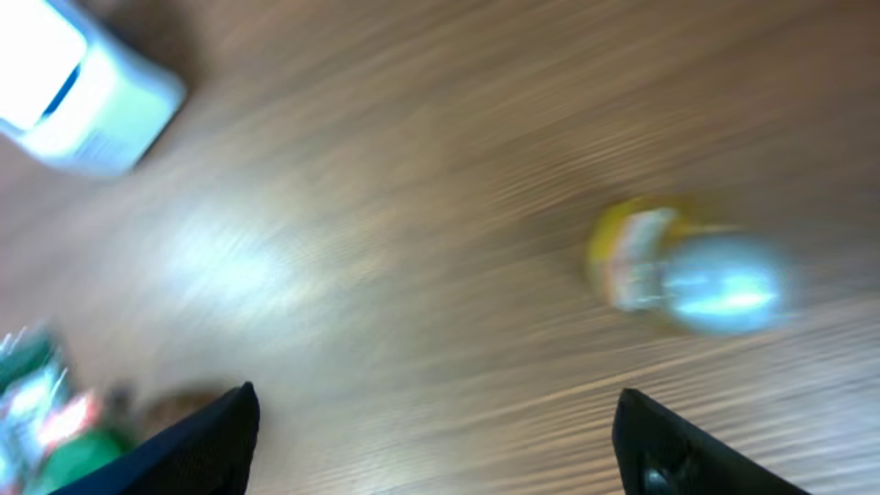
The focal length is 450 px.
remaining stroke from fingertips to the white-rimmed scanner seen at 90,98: 9.9 inches
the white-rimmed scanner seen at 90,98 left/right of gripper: Left
